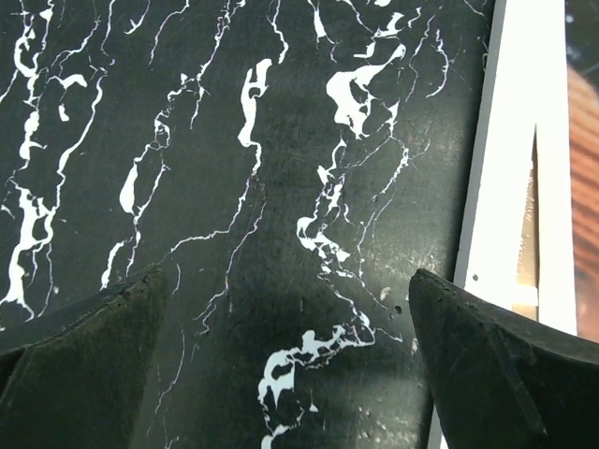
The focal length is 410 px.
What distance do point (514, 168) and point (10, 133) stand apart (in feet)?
0.893

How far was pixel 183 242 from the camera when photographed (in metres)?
0.212

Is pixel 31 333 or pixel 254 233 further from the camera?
pixel 254 233

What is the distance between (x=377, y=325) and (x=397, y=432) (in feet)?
0.162

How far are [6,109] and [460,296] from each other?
0.266 meters

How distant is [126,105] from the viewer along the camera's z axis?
22.9 cm

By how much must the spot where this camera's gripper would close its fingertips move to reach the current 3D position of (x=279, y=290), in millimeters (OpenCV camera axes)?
(-6, 14, 54)

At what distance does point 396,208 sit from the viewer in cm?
20.5

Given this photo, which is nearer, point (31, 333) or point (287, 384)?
point (31, 333)

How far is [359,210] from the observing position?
0.207 m

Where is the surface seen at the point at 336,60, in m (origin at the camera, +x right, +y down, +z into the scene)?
(0.020, -0.090, 0.222)

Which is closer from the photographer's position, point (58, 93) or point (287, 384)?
point (287, 384)

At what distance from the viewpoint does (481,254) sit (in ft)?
0.585

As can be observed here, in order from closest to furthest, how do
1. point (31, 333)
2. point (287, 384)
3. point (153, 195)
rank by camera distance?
point (31, 333) → point (287, 384) → point (153, 195)

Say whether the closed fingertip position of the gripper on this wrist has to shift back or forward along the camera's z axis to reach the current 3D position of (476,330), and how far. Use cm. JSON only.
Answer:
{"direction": "back", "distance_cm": 5.2}

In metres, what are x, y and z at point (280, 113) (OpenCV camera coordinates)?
(-0.010, -0.060, 0.220)

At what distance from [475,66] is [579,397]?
0.639 ft

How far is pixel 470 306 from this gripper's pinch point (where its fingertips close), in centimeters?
6.6

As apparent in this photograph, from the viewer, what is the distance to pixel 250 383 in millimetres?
196

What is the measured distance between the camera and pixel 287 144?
216mm

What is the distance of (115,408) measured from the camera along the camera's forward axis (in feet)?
0.349

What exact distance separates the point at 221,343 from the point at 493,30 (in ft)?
0.689

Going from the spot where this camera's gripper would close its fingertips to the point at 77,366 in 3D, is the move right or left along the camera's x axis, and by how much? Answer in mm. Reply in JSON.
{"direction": "left", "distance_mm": 45}

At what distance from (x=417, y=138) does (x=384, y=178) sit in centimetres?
2.7

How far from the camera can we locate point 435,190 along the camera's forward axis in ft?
0.672

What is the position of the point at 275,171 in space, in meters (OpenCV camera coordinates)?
(-0.013, -0.028, 0.214)

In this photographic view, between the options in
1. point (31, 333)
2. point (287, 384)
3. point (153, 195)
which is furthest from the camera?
point (153, 195)
